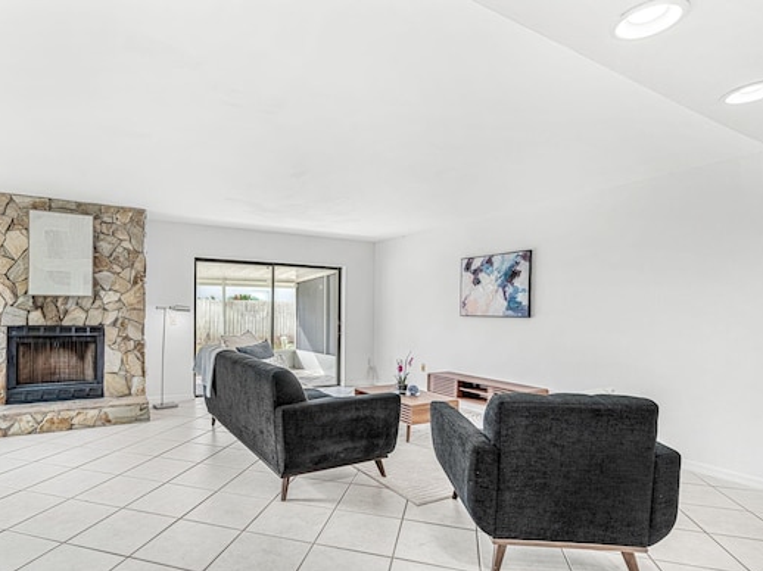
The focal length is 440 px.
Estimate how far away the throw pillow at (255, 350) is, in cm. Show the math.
Edges: (238, 352), (270, 344)
Physical span ~ 35.7 cm
Span in pixels = sqrt((270 - 238)**2 + (352 - 344)**2) = 33 px
Distance from the camera = focal length * physical span / span in pixels = 440 * 35.7 / 33 = 476.0 cm
